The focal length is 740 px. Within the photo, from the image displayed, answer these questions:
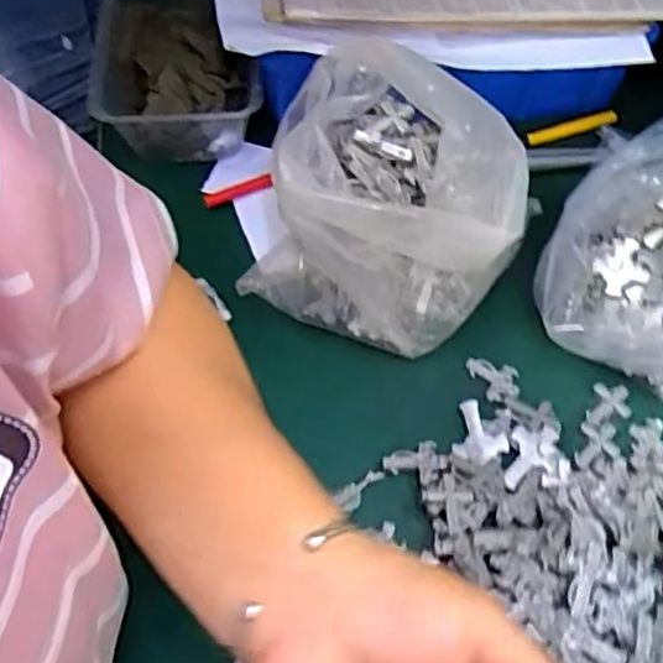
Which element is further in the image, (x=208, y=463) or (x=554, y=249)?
(x=554, y=249)

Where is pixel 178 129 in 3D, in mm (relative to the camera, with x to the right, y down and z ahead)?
(-104, -141, 513)

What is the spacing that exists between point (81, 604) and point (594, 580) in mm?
229

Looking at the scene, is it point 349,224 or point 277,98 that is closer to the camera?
point 349,224

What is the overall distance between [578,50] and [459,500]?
0.312 meters

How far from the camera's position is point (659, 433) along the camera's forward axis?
424 mm

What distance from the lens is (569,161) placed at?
530 millimetres

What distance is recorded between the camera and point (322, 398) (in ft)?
1.446

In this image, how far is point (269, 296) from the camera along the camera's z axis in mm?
477

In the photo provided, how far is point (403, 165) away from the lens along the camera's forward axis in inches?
16.52

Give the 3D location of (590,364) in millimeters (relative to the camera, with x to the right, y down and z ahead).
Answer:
(163, 20, 451)

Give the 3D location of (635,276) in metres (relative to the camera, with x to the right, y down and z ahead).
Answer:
(0.185, -0.034, 0.430)

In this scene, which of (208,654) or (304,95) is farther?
(304,95)

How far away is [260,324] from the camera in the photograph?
0.471 meters

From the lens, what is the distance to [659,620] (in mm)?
370

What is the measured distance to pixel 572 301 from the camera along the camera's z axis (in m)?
0.418

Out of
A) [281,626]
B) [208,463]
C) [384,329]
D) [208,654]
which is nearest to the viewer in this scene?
[281,626]

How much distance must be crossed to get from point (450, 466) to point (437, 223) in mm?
135

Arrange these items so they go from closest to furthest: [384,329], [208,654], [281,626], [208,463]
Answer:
[281,626], [208,463], [208,654], [384,329]

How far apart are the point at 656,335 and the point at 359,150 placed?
201 millimetres

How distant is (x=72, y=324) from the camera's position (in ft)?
0.885

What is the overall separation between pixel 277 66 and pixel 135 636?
33.2 cm

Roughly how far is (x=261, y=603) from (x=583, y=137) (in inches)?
16.80
